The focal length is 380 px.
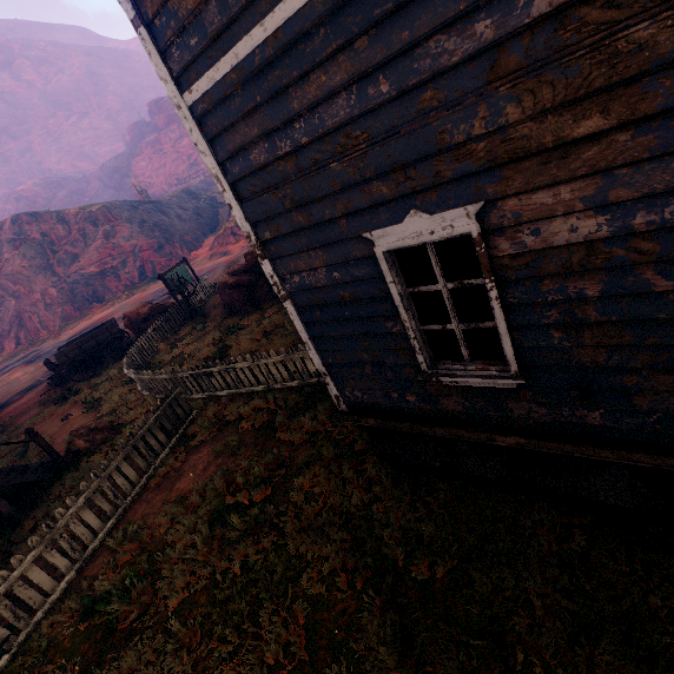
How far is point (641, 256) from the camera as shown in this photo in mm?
2353

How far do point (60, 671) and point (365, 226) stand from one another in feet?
22.0

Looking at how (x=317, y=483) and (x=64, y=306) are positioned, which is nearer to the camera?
(x=317, y=483)

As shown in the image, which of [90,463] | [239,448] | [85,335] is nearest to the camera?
[239,448]

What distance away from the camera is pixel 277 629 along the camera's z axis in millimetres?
4138

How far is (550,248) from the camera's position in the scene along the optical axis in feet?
8.59

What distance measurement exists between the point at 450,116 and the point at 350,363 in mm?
2830

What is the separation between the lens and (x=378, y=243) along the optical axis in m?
3.31

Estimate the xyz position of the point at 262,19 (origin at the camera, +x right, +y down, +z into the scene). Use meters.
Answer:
(-0.55, -2.33, 2.73)

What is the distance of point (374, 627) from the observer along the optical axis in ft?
12.2

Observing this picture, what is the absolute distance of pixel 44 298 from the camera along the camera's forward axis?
133 ft

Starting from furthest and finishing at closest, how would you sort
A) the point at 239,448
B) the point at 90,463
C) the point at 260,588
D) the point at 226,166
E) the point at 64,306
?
the point at 64,306 → the point at 90,463 → the point at 239,448 → the point at 260,588 → the point at 226,166

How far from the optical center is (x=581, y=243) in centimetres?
250

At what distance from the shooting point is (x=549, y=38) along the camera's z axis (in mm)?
2000

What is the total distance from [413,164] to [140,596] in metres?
6.40

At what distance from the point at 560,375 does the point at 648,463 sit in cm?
99

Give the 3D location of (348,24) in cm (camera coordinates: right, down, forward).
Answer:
(7, -207, 246)

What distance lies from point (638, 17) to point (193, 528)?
7328 millimetres

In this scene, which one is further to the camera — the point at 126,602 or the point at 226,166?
the point at 126,602

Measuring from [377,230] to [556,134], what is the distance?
1430 millimetres

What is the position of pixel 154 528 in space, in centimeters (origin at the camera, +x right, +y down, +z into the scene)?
(-312, 327, 653)

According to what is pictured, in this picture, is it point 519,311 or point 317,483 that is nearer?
point 519,311

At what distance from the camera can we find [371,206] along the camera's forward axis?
318 centimetres
